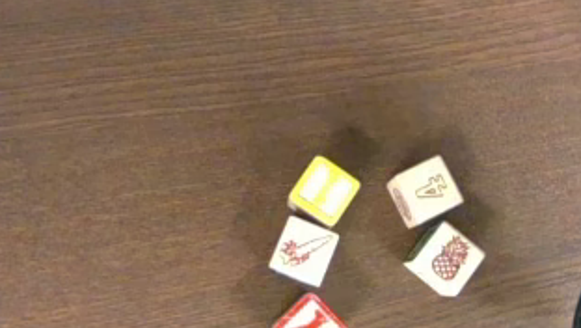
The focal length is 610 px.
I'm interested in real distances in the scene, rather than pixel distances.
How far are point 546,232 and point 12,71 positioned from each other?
0.34m

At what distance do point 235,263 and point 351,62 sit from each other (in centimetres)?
14.6

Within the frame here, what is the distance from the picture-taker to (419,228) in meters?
0.36

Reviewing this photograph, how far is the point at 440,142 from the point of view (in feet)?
1.24

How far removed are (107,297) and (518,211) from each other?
252 mm

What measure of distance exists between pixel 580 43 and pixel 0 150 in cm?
37.5

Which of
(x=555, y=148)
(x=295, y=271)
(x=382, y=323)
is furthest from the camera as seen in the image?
(x=555, y=148)

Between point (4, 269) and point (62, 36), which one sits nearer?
point (4, 269)

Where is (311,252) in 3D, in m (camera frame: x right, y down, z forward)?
(0.012, 0.048, 0.330)

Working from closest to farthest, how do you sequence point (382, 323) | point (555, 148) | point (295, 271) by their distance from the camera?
point (295, 271) < point (382, 323) < point (555, 148)

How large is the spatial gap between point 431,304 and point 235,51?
7.79 inches

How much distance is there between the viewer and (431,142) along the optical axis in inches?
14.86

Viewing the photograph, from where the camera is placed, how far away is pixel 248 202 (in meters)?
0.37

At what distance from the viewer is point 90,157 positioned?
14.60 inches

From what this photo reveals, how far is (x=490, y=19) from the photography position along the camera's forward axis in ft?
1.30

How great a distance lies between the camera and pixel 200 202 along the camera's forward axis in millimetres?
366

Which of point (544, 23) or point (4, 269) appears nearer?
point (4, 269)

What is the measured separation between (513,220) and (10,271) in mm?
300

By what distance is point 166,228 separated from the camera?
36.2cm

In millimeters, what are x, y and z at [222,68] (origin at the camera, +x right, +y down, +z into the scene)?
(-42, -60, 385)

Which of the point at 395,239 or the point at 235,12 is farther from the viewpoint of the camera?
the point at 235,12

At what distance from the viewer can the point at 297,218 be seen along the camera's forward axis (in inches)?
13.13

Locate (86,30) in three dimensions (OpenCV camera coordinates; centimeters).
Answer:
(-12.7, -8.3, 38.9)
